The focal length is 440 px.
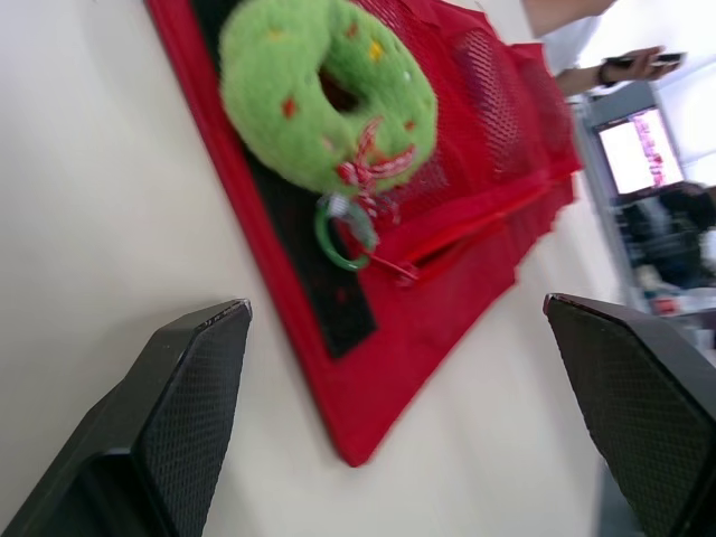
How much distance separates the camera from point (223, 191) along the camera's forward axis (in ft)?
0.342

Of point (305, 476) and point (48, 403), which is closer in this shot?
point (48, 403)

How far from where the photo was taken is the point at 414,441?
13.6 centimetres

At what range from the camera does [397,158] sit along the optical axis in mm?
125

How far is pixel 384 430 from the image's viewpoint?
0.409 ft

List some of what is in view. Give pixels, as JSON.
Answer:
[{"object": "phone", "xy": [669, 58]}, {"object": "small green zipper ring", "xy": [342, 228]}]

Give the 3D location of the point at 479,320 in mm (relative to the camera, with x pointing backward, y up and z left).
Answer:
(-202, -23, -54)

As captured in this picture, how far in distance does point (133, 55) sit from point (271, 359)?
0.075 metres

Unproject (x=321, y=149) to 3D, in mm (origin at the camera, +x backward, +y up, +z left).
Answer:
(-107, 30, 10)

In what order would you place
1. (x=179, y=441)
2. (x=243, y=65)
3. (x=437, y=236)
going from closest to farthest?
(x=179, y=441)
(x=243, y=65)
(x=437, y=236)

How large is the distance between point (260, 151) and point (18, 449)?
74 millimetres

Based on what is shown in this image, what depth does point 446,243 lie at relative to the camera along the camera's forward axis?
0.570 ft

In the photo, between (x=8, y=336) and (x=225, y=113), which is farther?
(x=225, y=113)

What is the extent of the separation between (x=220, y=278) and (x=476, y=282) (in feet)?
0.443

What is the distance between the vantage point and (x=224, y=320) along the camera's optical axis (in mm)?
88

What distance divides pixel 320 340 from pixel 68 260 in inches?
2.32

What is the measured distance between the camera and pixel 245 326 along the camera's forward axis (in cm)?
9.8

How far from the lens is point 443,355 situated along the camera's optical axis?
16.2 centimetres
